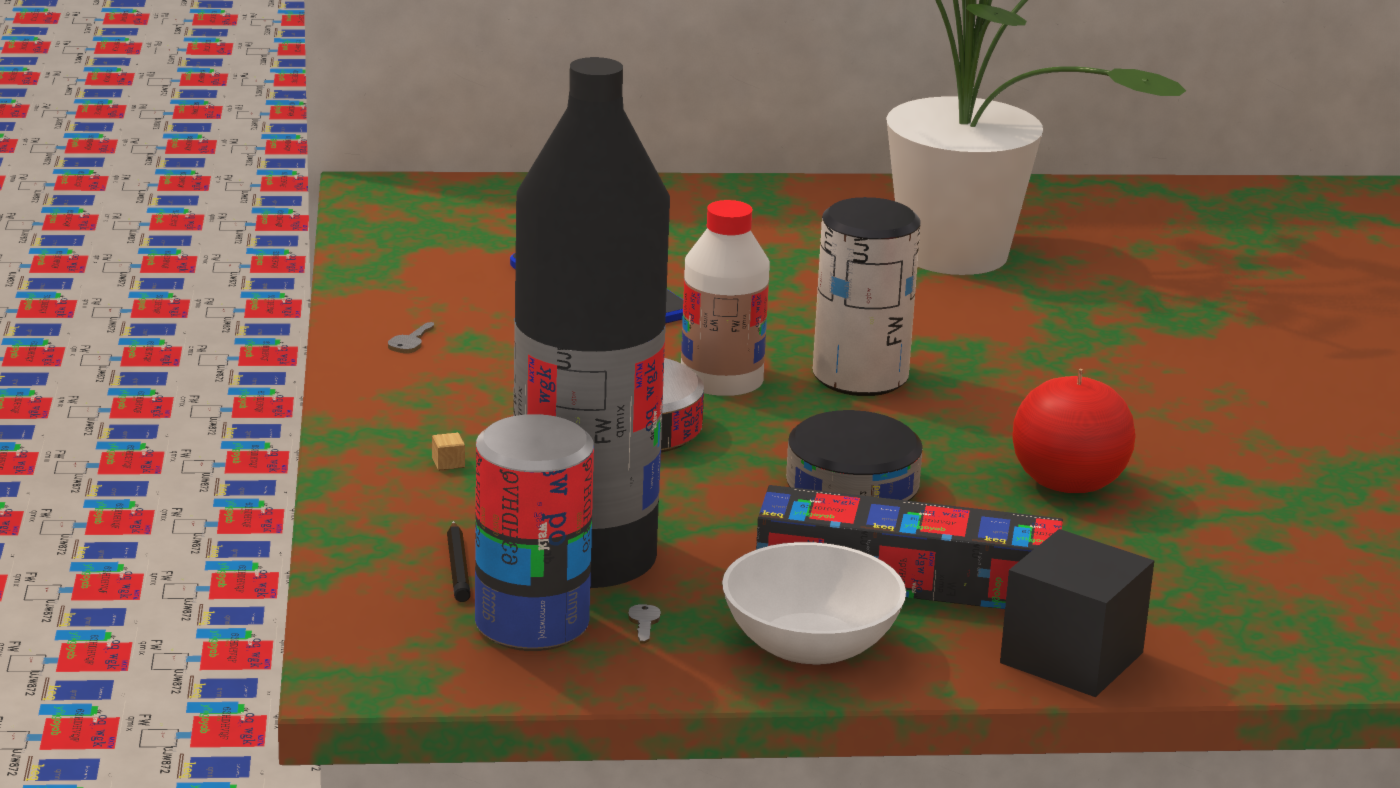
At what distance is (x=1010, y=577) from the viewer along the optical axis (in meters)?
1.641

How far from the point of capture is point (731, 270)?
1930 millimetres

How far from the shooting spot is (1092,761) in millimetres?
2617

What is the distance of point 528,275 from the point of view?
1.655 metres

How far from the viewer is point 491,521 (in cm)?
162.6

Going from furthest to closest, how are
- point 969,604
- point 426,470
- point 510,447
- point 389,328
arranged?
point 389,328
point 426,470
point 969,604
point 510,447

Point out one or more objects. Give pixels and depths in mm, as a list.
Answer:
- can [866,296]: 1938 mm
- bottle [726,303]: 1937 mm

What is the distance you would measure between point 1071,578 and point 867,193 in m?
0.728

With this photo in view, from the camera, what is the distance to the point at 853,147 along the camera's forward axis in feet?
7.663

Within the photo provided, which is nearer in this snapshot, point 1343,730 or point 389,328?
point 1343,730

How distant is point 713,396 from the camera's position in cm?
196.6

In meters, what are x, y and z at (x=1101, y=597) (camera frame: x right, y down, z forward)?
(0.223, 0.113, 1.615)

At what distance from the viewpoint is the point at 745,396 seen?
196.7cm

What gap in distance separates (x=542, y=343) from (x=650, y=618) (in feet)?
0.567

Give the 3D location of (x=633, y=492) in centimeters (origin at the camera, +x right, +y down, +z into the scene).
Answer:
(-3.9, 5.8, 170.9)

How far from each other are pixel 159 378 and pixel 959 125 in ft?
6.365

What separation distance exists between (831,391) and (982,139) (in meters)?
0.266
